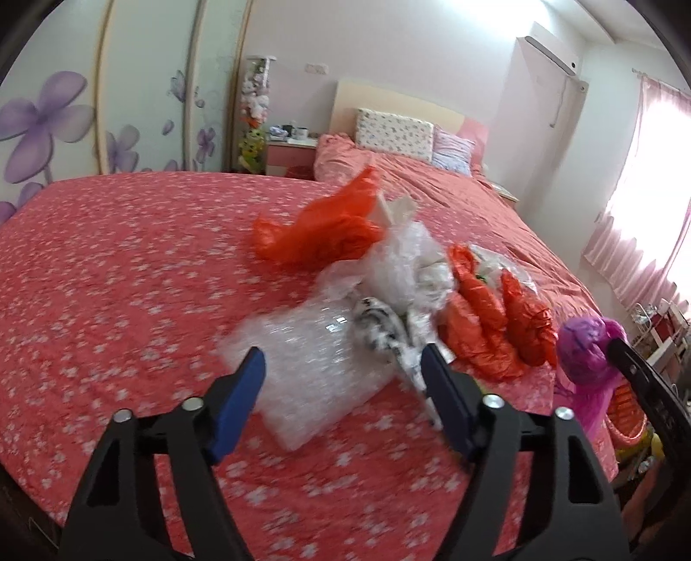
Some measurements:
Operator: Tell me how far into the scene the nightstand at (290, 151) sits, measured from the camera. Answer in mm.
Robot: 1886 mm
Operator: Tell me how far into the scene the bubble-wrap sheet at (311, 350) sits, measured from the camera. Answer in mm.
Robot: 169 mm
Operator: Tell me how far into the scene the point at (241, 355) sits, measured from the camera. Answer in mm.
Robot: 153 mm
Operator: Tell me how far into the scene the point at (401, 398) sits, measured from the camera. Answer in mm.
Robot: 191 mm
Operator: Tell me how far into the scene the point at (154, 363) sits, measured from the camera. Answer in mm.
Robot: 162 mm
